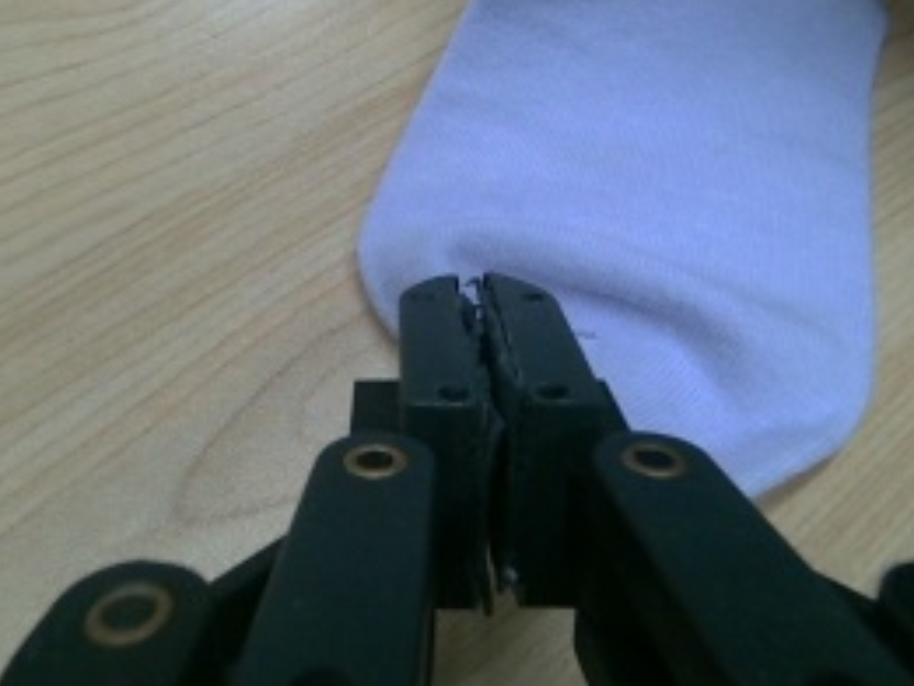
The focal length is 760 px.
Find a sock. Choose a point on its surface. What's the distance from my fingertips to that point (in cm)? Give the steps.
Where the fingertips would meet: at (457, 348), depth ≈ 11.4 cm
Sock: at (625, 166), depth ≈ 12.2 cm
Ahead = object depth - fingertip depth = 12.2 - 11.4 = 0.8 cm
Right of the fingertips ≈ 2.8 cm
Down from the fingertips ≈ -2.9 cm
Distance = √(ahead² + right² + down²) = √(0.8² + 2.8² + (-2.9)²) = 4.1 cm
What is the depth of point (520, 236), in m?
0.107
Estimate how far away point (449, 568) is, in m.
0.076
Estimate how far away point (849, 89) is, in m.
0.150
